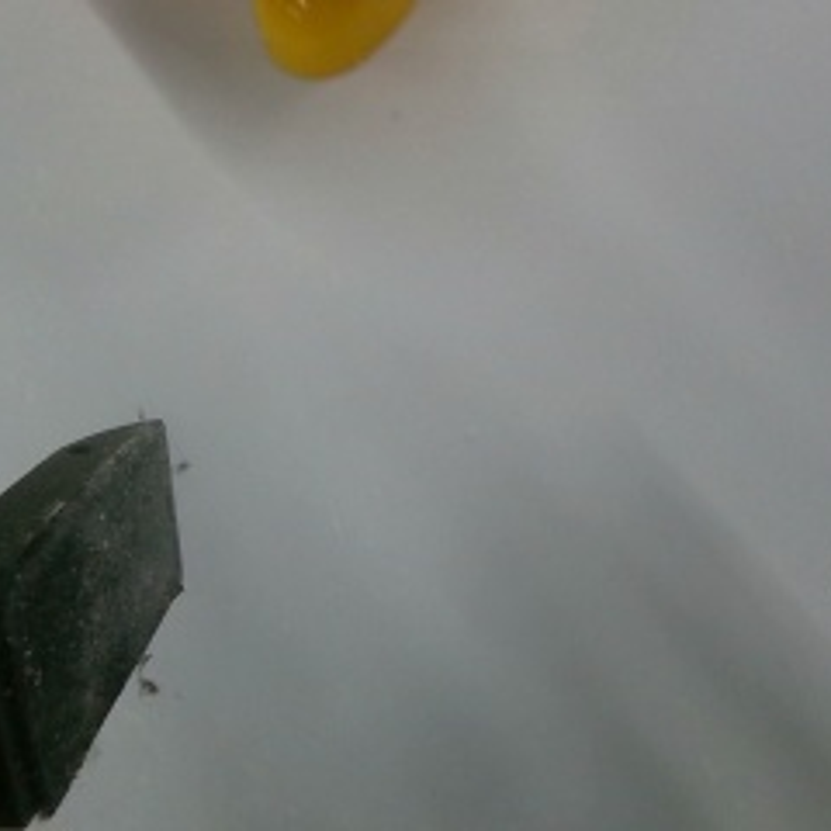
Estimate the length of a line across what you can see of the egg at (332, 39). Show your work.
Real span ≈ 2.6 cm
Opposite edges: (264, 39), (386, 39)
Apparent span = 386 − 264 = 122 px
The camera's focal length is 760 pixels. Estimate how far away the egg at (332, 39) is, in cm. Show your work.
Depth = focal length × real span / apparent span = 760 × 2.6 / 122 = 16.2 cm
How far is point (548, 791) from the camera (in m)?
0.126
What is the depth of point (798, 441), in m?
0.135
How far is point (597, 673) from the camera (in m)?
0.129
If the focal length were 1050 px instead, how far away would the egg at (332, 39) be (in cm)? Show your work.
Depth = focal length × real span / apparent span = 1050 × 2.6 / 122 = 22.4 cm
